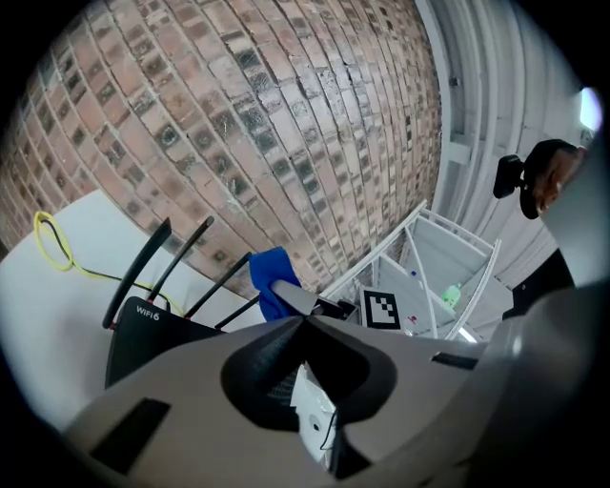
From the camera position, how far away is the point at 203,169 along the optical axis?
285 millimetres

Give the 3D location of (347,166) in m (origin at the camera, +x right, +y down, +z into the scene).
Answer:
(0.158, -0.279, 0.481)

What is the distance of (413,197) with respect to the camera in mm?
872

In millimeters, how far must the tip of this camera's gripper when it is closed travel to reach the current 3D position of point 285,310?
93

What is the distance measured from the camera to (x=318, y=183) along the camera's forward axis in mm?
464

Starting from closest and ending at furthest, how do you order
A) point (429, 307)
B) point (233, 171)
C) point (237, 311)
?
point (237, 311) → point (233, 171) → point (429, 307)

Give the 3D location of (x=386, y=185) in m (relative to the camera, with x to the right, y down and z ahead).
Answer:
(0.418, -0.289, 0.646)

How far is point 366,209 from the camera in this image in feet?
2.166

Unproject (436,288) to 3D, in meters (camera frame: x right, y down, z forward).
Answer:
(1.298, 0.458, 1.090)

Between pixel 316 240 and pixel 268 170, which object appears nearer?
pixel 268 170

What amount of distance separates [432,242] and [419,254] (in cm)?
22.4

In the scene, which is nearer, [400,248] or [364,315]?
[364,315]

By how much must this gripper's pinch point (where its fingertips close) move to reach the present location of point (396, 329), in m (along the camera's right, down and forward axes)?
(0.108, 0.058, 0.038)

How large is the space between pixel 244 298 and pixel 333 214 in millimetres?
512

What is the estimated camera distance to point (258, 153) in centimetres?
33.2

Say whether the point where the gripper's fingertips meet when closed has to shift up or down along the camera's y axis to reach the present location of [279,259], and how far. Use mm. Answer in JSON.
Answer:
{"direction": "up", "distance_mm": 24}

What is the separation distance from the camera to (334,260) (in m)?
0.750

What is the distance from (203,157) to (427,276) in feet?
5.799

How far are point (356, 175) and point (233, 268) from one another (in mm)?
539

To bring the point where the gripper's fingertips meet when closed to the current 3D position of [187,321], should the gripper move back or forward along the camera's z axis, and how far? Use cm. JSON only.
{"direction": "forward", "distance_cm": 10.4}

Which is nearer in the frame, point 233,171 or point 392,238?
point 233,171

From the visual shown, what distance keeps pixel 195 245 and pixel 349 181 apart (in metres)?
0.574

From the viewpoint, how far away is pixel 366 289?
18.4 cm

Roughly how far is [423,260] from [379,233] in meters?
0.683

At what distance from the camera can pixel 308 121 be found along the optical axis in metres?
0.338

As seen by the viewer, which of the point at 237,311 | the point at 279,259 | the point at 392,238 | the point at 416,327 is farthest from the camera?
the point at 416,327

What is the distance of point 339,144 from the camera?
0.420 meters
